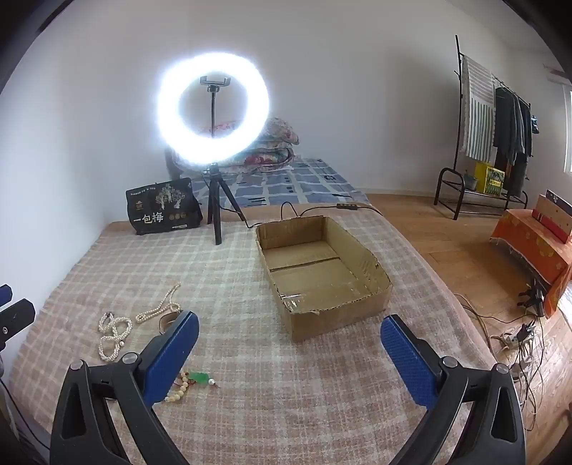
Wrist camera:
Depth check: which is nearer the camera, the surface at (272, 171) or the surface at (299, 152)? Answer in JSON. -> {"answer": "surface at (272, 171)"}
Compute the depth of the surface at (424, 238) in camera coordinates. Measure in cm. Round it. Answer in JSON. -> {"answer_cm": 119}
dist the surface at (357, 111) to the surface at (299, 152)? Measure in cm. Round it. Answer in JSON. -> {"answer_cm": 61}
What's the depth of the surface at (165, 313) in this frame? Measure in cm. Round it. Answer in JSON. -> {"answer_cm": 33}
Along the viewing direction, how far away is the surface at (357, 111)? Measure in cm. Round it. Answer in JSON. -> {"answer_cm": 146}
Next: the surface at (193, 413) or the surface at (139, 329), which is closer to the camera? Answer in JSON. -> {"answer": "surface at (193, 413)"}
The surface at (139, 329) and the surface at (272, 171): distance? Measure in cm. Round it. Answer in JSON. -> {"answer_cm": 114}
